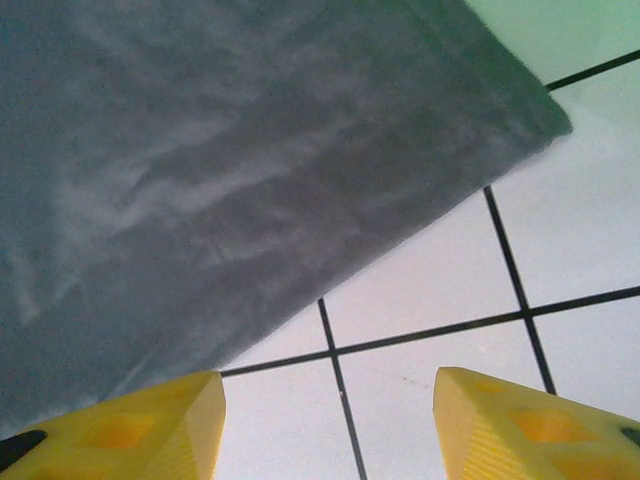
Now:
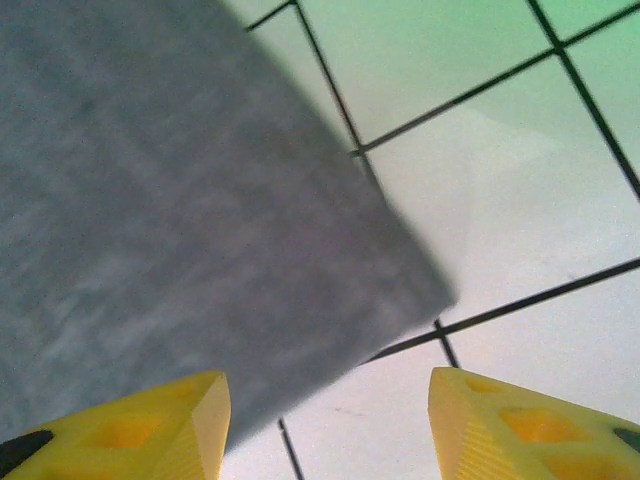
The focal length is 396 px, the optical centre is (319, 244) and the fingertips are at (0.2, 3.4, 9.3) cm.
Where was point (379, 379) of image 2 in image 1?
[453, 352]
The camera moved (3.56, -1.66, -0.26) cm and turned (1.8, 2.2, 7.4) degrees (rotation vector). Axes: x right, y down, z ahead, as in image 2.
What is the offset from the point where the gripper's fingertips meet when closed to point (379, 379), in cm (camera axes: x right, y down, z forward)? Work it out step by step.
Same point in image 1: (453, 352)
Lens distortion: small
Corrected for the turn = (453, 352) rotated by (-1.8, -2.2, -7.4) degrees = (451, 347)
Shift in x = 451 - 379 = 72 px
Pixels from centre = 451 - 319 = 132 px
Depth = (focal length · move right - pixels from centre · move ahead) / shift = (396 · 3.56 - 132 · (-0.26)) / 72 = (1409.76 - (-34.32)) / 72 = 1444.08 / 72 = 20.1 cm
Right of the camera = (x - centre x) · depth / focal length = (379 - 319) · 20.1 / 396 = 3.0 cm
Down from the camera = (y - centre y) · depth / focal length = (379 - 244) · 20.1 / 396 = 6.9 cm
From the fingertips = (right, down, depth) - fingertips = (3.0, 6.9, 20.1) - (0.2, 3.4, 9.3) = (2.8, 3.5, 10.8) cm
Between the fingers? no
